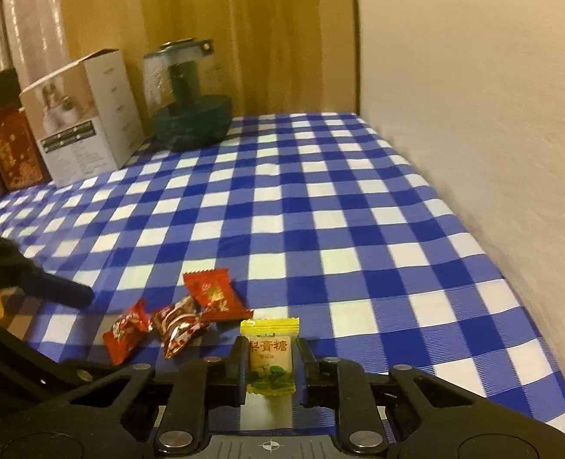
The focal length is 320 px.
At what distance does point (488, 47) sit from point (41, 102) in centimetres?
54.3

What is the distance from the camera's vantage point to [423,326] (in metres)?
0.183

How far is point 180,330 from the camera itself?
0.586 ft

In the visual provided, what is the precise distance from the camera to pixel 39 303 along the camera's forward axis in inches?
8.81

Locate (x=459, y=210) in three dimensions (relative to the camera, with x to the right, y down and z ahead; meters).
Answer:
(0.170, -0.022, 0.280)

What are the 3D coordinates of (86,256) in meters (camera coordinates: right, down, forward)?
(-0.190, 0.022, 0.274)

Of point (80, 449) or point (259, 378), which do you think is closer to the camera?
point (80, 449)

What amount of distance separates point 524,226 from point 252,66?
18.67 inches

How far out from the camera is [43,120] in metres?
0.373

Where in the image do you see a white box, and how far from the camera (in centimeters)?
[85, 120], 38.5 centimeters

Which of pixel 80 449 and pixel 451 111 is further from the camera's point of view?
pixel 451 111

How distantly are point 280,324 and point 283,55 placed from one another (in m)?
0.489

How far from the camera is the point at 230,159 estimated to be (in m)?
0.415

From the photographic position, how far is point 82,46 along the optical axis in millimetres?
428

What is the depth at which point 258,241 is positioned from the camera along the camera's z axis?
268 millimetres

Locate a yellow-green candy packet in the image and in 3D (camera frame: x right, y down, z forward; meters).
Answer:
(271, 358), at (-0.004, 0.056, 0.132)

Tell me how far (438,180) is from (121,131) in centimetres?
45.2

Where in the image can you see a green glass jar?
(189, 102)

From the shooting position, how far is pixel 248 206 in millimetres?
314

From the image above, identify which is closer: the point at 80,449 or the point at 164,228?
the point at 80,449
